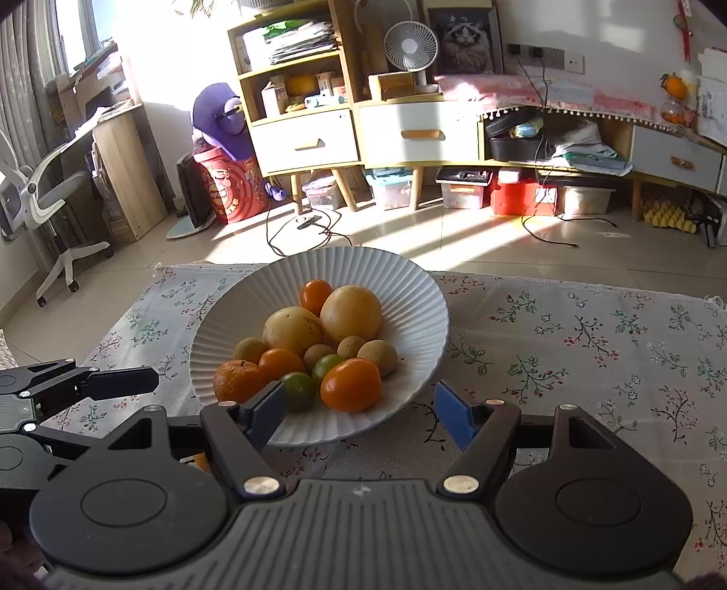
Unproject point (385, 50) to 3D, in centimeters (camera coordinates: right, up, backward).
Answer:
(8.4, 83.9, -86.3)

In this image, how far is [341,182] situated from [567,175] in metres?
0.779

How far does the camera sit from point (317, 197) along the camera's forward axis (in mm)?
1222

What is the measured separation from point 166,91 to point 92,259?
1004 mm

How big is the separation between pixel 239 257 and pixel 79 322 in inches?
30.88

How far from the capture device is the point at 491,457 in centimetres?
6.4

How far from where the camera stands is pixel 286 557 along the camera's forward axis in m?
0.038

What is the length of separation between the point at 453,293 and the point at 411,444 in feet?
0.505

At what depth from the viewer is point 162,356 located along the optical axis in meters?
0.307

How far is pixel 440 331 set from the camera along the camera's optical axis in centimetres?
23.1

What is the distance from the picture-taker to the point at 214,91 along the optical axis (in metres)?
1.010

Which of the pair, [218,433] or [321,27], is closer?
[218,433]

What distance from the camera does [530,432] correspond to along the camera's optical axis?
76 mm

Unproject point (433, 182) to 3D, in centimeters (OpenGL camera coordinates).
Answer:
(25.5, 44.0, -111.0)

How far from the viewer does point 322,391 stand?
0.654 feet

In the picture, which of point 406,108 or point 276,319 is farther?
point 406,108

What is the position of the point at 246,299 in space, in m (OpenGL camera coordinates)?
(-0.108, 0.008, -0.310)

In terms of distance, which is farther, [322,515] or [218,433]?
[218,433]

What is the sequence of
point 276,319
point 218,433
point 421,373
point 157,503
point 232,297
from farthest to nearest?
point 232,297, point 276,319, point 421,373, point 218,433, point 157,503

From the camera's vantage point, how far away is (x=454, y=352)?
0.858ft

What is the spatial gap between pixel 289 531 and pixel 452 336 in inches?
9.74

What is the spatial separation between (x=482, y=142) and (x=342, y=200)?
0.565 meters

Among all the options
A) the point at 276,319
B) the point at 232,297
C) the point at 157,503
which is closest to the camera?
the point at 157,503
